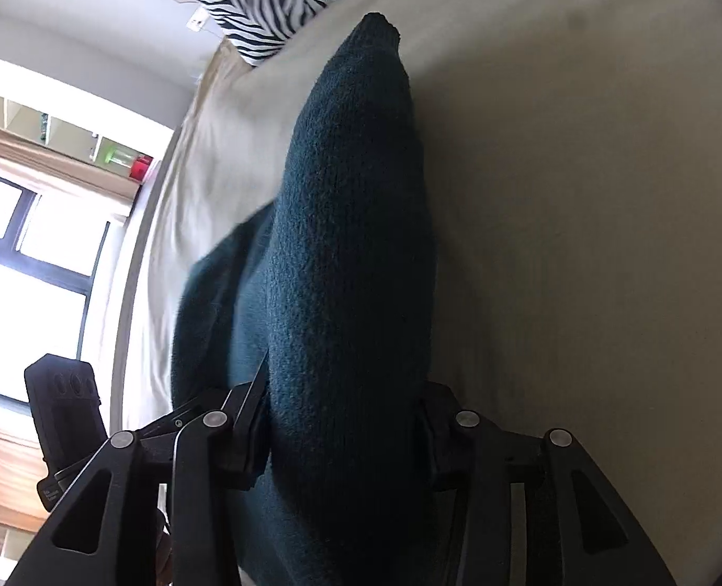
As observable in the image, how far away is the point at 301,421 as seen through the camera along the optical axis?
0.076 meters

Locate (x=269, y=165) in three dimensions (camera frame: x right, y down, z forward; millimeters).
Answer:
(-93, -130, 306)

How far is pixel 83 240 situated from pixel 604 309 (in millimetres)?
2870

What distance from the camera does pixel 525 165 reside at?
0.133 meters

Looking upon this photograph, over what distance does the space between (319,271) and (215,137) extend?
55.4 centimetres

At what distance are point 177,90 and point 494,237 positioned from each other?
93.11 inches

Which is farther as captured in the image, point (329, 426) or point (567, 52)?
point (567, 52)

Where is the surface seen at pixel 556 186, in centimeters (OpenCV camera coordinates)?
(8.9, -4.6, 12.1)

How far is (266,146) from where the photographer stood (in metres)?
0.329

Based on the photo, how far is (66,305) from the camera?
1678 mm

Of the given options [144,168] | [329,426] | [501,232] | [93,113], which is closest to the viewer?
[329,426]

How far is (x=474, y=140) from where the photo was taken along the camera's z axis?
15.5 centimetres

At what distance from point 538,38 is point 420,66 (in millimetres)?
93

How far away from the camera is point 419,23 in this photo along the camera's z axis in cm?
20.8

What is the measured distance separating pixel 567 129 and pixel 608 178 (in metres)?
0.034

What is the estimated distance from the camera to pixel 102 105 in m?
1.218

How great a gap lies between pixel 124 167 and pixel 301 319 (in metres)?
2.664

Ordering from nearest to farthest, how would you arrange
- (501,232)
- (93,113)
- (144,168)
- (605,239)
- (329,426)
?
(329,426), (605,239), (501,232), (93,113), (144,168)

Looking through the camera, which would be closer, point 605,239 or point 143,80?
point 605,239

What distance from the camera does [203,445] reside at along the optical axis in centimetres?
6.2

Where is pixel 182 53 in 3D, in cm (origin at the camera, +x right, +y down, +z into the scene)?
(-107.7, -146.6, 135.9)

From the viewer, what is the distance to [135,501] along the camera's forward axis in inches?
1.87

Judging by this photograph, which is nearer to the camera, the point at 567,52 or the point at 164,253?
the point at 567,52
